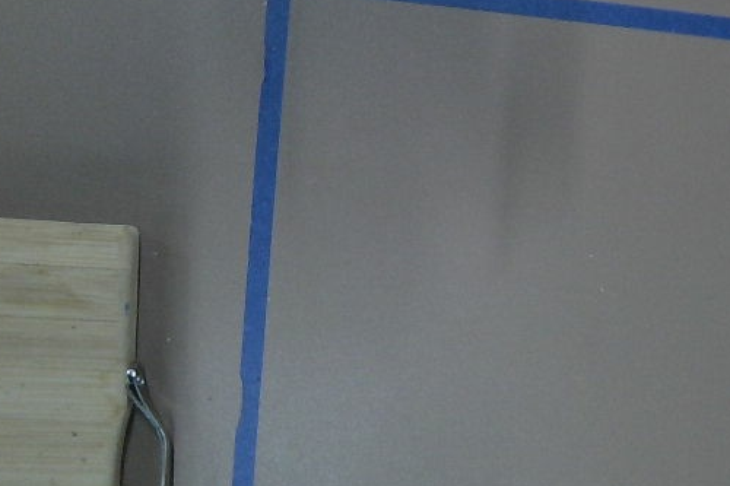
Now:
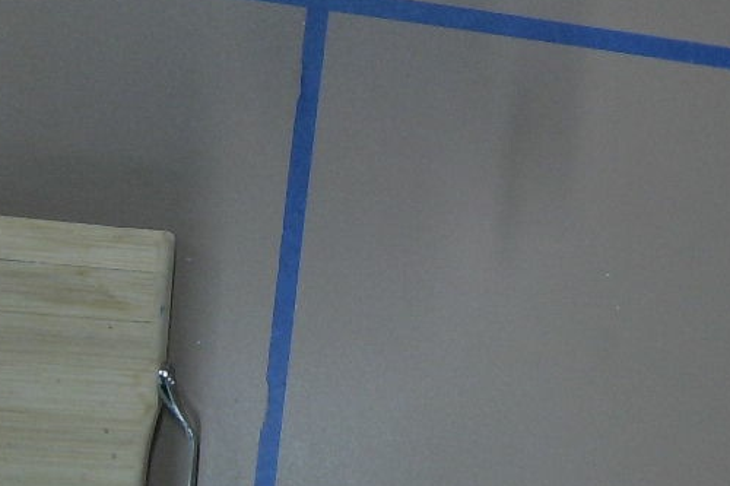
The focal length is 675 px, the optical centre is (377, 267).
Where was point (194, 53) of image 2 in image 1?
[152, 38]
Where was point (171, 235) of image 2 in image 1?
[134, 230]
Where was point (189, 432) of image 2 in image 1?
[160, 433]
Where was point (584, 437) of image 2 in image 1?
[571, 424]
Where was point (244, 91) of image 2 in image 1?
[206, 76]
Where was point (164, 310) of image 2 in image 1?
[129, 307]
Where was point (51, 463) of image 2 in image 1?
[19, 469]
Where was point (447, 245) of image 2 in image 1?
[423, 232]
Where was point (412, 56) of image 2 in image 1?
[380, 34]
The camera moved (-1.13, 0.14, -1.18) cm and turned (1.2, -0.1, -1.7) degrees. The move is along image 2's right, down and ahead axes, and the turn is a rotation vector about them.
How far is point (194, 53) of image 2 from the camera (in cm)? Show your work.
Match in image 1: (152, 38)
Lens distortion: small
Without the rotation = (152, 38) rotated by (-1.2, 0.1, 1.7) degrees = (161, 47)
Disparity in x = 161 − 194 = -33 px
Pixels from centre = 161 − 377 = -216 px
Depth = (focal length × move right − pixels from centre × move ahead) / disparity = (675 × (-1.13) − (-216) × (-1.18)) / (-33) = (-762.75 − 254.88) / (-33) = -1017.63 / (-33) = 30.8 cm
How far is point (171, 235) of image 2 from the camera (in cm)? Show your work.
Match in image 1: (134, 230)
Lens distortion: small
Without the rotation = (134, 230) rotated by (-1.2, 0.1, 1.7) degrees = (137, 237)
Disparity in x = 137 − 171 = -34 px
Pixels from centre = 137 − 377 = -240 px
Depth = (focal length × move right − pixels from centre × move ahead) / disparity = (675 × (-1.13) − (-240) × (-1.18)) / (-34) = (-762.75 − 283.2) / (-34) = -1045.95 / (-34) = 30.8 cm
